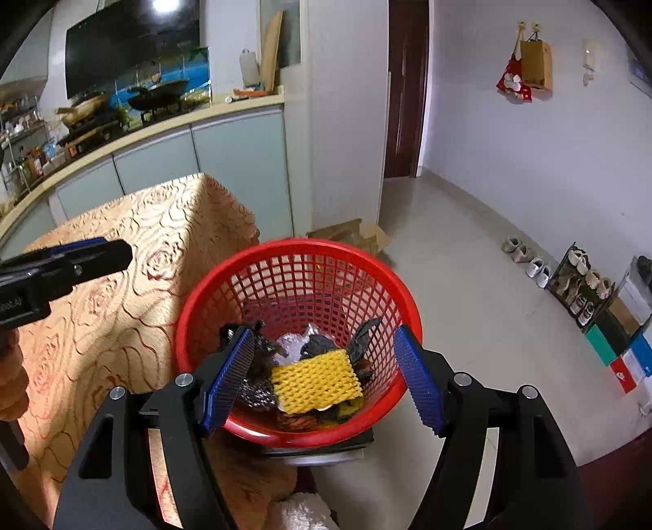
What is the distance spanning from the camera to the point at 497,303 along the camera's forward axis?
1022mm

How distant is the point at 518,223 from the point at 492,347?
3.401ft

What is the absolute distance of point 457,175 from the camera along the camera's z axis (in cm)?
176.2

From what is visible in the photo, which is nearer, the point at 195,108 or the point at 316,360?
the point at 316,360

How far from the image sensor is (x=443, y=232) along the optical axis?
145.5cm

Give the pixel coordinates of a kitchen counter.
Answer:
(183, 122)

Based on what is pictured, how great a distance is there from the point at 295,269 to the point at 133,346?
19.2cm

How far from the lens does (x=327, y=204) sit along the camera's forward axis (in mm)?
961

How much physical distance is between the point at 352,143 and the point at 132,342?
2.872 ft

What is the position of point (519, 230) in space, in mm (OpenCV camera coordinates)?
(1367, -264, 1351)

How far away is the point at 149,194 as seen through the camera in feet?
1.299

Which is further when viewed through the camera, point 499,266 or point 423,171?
point 423,171

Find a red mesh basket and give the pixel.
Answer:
(297, 244)

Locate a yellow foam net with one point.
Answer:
(316, 381)

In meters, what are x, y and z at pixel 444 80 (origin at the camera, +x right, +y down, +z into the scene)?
(0.962, -1.500, 1.413)

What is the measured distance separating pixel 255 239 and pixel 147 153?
2.156ft

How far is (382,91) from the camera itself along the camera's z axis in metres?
0.717

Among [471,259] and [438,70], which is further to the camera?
[438,70]

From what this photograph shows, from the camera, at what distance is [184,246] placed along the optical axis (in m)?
0.264

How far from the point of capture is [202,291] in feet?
0.711
